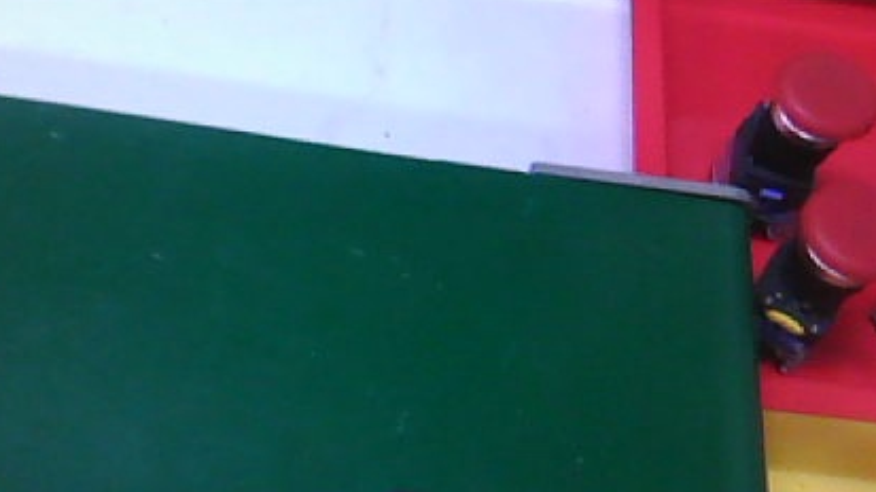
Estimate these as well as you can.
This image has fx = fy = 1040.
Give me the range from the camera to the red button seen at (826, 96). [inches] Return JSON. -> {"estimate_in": 14.6}
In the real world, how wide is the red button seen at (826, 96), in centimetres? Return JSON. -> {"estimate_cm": 3.6}
